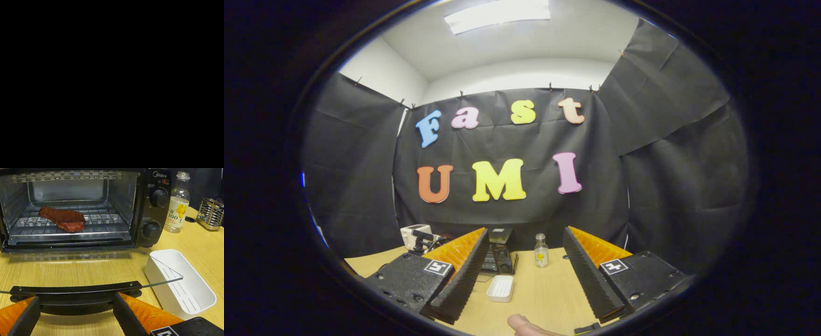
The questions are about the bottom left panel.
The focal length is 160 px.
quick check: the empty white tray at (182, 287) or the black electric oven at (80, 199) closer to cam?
Closer: the empty white tray
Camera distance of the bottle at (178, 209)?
Approximately 37.5 cm.
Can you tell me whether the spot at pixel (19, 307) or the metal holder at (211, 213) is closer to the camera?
Going with the spot at pixel (19, 307).
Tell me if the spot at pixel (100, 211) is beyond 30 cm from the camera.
yes
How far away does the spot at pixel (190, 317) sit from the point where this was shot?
I'd estimate 16.9 cm.
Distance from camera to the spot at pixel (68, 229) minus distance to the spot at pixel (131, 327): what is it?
Around 17.7 cm, I think.
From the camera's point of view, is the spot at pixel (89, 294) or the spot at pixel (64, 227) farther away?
the spot at pixel (64, 227)
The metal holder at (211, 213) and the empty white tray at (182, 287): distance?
My estimate is 34.7 cm.
